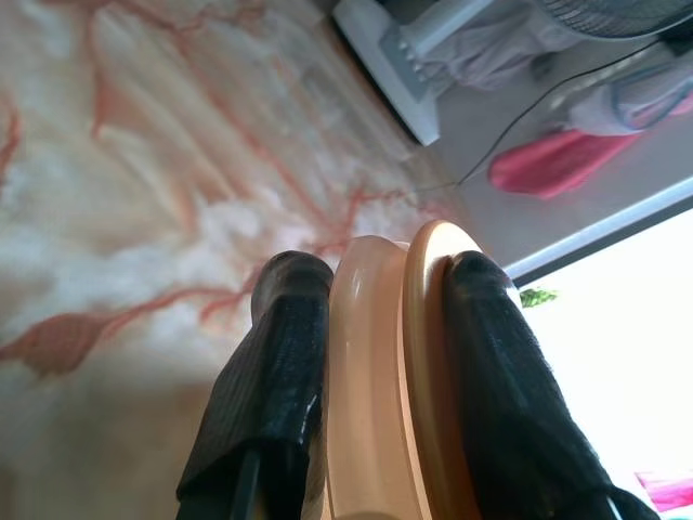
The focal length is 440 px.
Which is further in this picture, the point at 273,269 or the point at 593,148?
the point at 593,148

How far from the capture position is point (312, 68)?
403 mm

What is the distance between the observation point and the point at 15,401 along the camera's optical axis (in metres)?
0.096

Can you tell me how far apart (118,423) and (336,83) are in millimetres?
406

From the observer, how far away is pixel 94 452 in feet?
0.339

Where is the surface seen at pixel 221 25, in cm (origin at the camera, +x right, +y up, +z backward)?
(-8.5, 15.2, -28.2)

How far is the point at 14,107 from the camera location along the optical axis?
13.1 cm

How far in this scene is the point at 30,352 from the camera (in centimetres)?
10.3

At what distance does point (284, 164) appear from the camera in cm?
26.2

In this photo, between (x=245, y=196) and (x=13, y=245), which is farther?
(x=245, y=196)

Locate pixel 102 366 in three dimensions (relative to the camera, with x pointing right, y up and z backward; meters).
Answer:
(-0.066, -0.028, -0.115)

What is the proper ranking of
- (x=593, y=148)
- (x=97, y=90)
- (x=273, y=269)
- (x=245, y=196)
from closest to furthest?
(x=273, y=269) → (x=97, y=90) → (x=245, y=196) → (x=593, y=148)

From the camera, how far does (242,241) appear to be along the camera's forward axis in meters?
0.192

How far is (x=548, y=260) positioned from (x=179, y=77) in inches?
35.13

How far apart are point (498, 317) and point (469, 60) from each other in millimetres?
1019

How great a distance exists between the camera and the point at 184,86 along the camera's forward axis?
0.699ft

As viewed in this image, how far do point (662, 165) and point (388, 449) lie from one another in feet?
3.084
